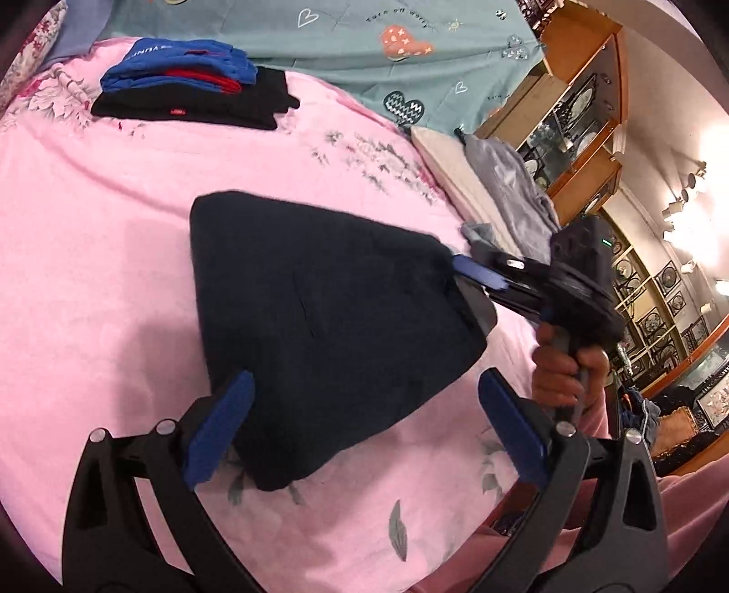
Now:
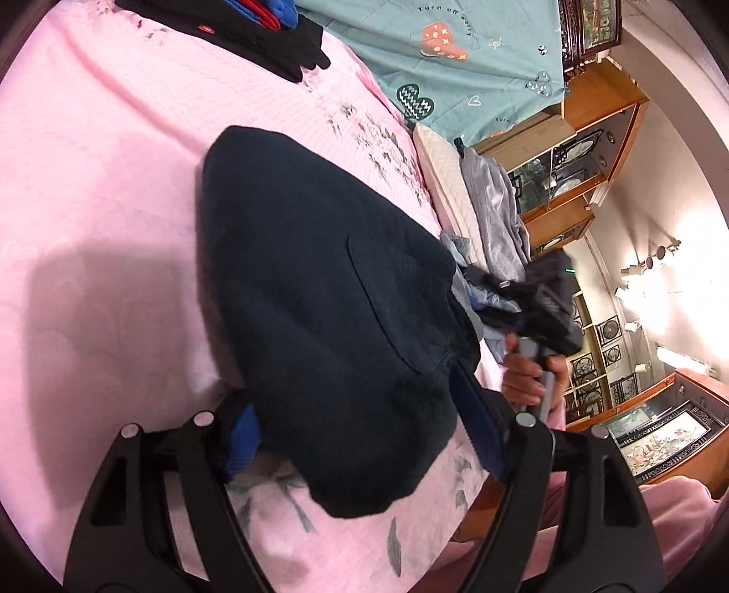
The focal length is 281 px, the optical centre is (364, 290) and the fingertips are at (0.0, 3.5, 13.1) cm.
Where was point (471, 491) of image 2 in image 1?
[504, 476]
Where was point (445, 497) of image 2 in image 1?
[468, 481]
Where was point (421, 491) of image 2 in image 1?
[435, 475]
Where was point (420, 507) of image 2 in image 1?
[433, 490]
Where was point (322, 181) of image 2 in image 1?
[279, 220]
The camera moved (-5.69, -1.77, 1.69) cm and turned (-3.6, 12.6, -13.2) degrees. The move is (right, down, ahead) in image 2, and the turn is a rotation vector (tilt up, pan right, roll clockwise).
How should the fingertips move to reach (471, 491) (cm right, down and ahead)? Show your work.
In image 1: (504, 476)
Lens distortion: too large to triangulate
Depth ~ 19.7 cm
Right of the camera ~ 9.9 cm
Down from the camera ~ 18.6 cm
Offset = (right, down, depth) - fingertips = (9.9, 18.6, 19.7) - (0.0, 3.5, 13.1) = (9.9, 15.1, 6.6) cm
Would the fingertips close on that exact spot? no
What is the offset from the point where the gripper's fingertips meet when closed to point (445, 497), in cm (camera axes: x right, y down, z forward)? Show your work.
In image 1: (468, 481)
Lens distortion: too large to triangulate
Depth ~ 16.9 cm
Right of the camera ~ 6.4 cm
Down from the camera ~ 16.2 cm
Offset = (right, down, depth) - fingertips = (6.4, 16.2, 16.9) - (0.0, 3.5, 13.1) = (6.4, 12.7, 3.8) cm
Would the fingertips close on that exact spot? no
